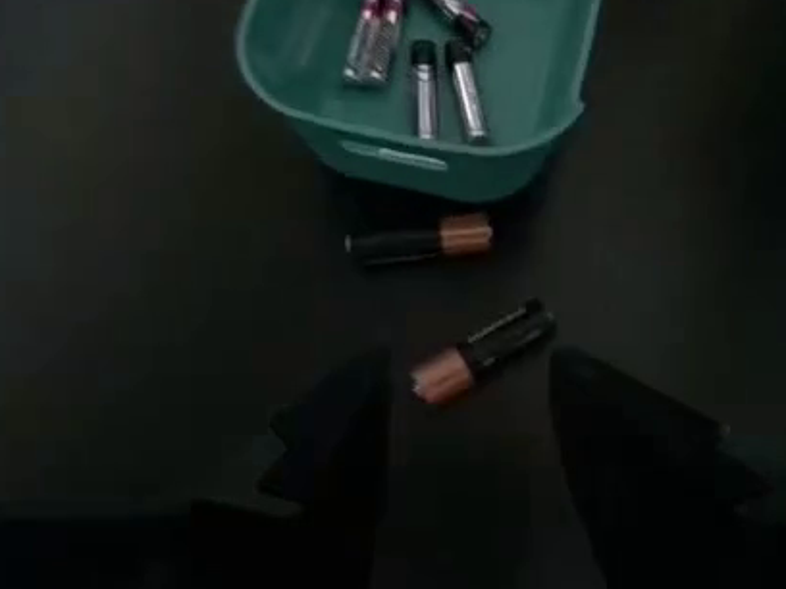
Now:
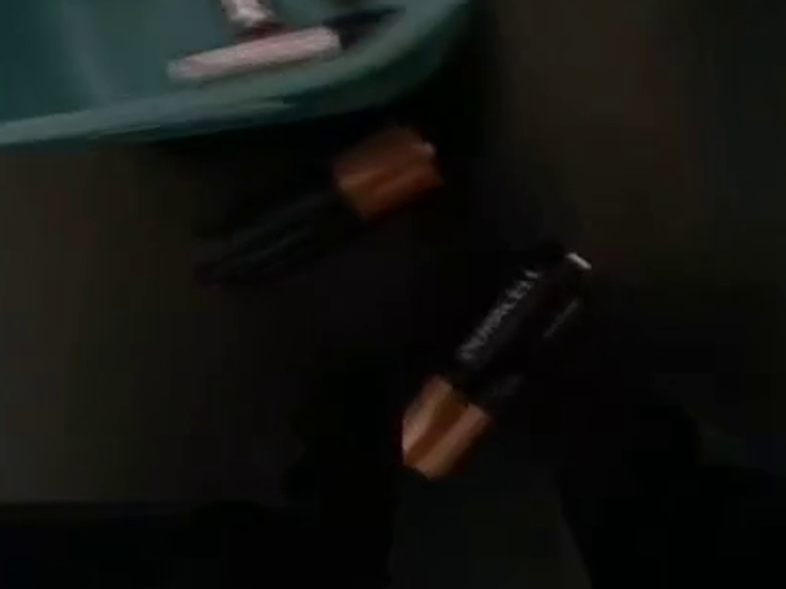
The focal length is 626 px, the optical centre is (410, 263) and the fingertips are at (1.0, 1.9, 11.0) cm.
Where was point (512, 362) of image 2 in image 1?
[493, 352]
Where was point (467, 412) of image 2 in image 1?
[462, 372]
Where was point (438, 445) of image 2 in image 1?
[441, 385]
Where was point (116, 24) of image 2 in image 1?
[353, 114]
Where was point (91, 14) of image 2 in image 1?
[343, 106]
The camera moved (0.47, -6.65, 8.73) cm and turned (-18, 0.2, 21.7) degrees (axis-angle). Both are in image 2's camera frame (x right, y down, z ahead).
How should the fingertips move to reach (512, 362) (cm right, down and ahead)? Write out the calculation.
Same point in image 1: (493, 352)
Lens distortion: small
Without the rotation = (493, 352) rotated by (18, -0.2, -21.7) degrees = (482, 121)
Parallax in y = 121 - 362 = -241 px
Pixels from centre = 121 - 263 = -142 px
Depth = (focal length · move down - pixels from centre · move ahead) / parallax = (626 · (-6.65) - (-142) · 8.73) / (-241) = (-4162.9 - (-1239.66)) / (-241) = -2923.24 / (-241) = 12.1 cm
Right of the camera = (x - centre x) · depth / focal length = (512 - 410) · 12.1 / 626 = 2.0 cm
Down from the camera = (y - centre y) · depth / focal length = (362 - 263) · 12.1 / 626 = 1.9 cm
From the fingertips = (right, down, depth) - fingertips = (2.0, 1.9, 12.1) - (1.0, 1.9, 11.0) = (1.0, 0.0, 1.1) cm
If I closed now, would that point be between the fingertips? maybe
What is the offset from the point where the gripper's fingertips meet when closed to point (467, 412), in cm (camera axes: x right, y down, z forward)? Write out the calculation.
Same point in image 1: (462, 372)
Lens distortion: small
Without the rotation = (462, 372) rotated by (18, -0.2, -21.7) degrees = (459, 152)
Parallax in y = 152 - 412 = -260 px
Pixels from centre = 152 - 263 = -111 px
Depth = (focal length · move down - pixels from centre · move ahead) / parallax = (626 · (-6.65) - (-111) · 8.73) / (-260) = (-4162.9 - (-969.03)) / (-260) = -3193.87 / (-260) = 12.3 cm
Right of the camera = (x - centre x) · depth / focal length = (467 - 410) · 12.3 / 626 = 1.1 cm
Down from the camera = (y - centre y) · depth / focal length = (412 - 263) · 12.3 / 626 = 2.9 cm
From the fingertips = (right, down, depth) - fingertips = (1.1, 2.9, 12.3) - (1.0, 1.9, 11.0) = (0.1, 1.0, 1.3) cm
If I closed now, would that point be between the fingertips? maybe
